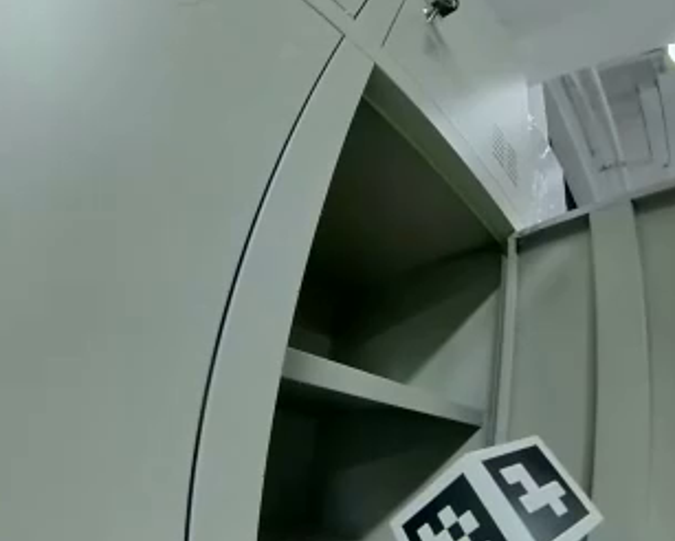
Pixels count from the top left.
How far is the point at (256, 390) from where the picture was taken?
141 millimetres.
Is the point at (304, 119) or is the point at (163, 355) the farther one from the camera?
The point at (304, 119).
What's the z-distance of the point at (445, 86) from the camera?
332 millimetres.
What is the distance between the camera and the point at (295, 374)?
214 millimetres.
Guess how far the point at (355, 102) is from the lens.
232 millimetres.
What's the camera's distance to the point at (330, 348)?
666 millimetres.
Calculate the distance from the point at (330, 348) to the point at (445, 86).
494 millimetres.
